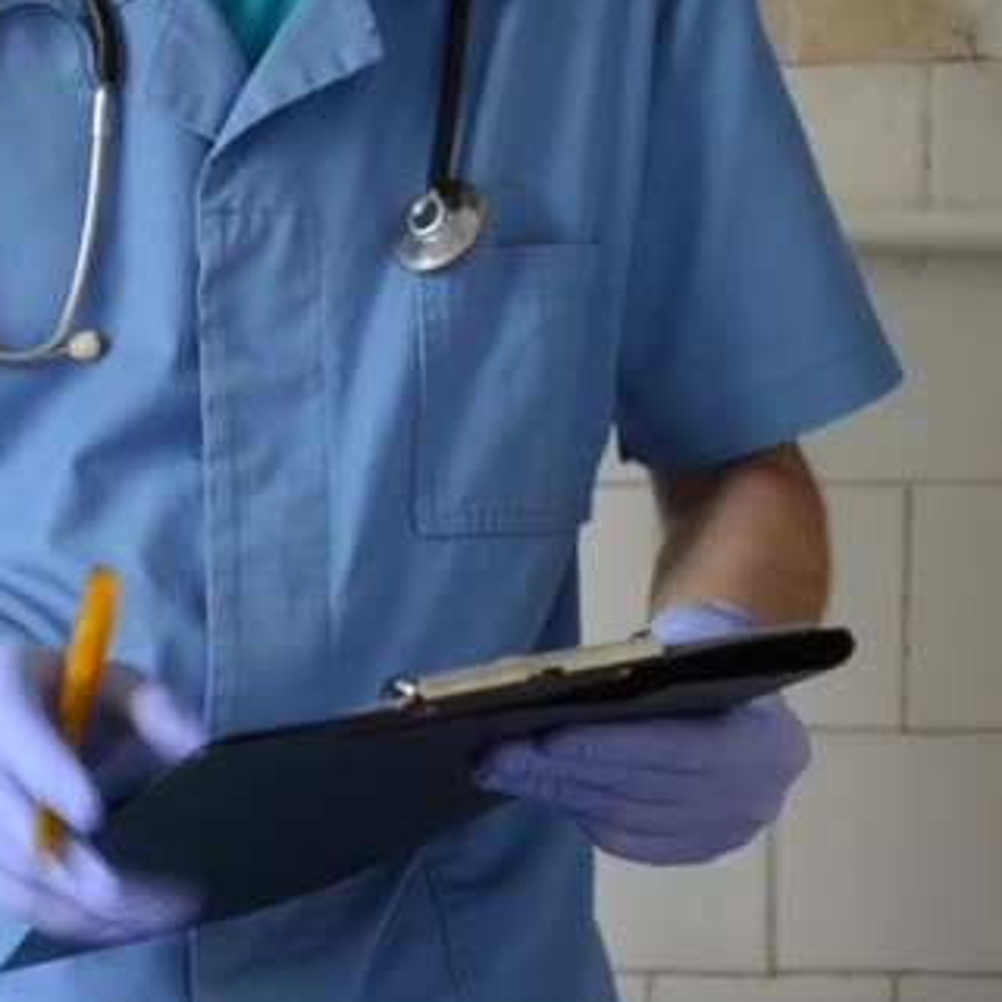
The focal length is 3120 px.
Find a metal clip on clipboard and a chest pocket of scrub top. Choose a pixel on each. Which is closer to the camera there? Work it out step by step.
Metal clip on clipboard: at (511, 674), depth ≈ 121.4 cm
Chest pocket of scrub top: at (508, 392), depth ≈ 148.1 cm
Depths: 121.4 < 148.1
Answer: metal clip on clipboard
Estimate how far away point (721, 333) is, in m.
1.595
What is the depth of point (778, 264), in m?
1.587
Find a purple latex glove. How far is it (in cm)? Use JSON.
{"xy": [665, 765], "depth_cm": 138.9}
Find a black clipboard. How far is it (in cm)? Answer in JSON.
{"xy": [408, 765], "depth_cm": 124.8}
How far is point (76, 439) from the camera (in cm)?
144.4
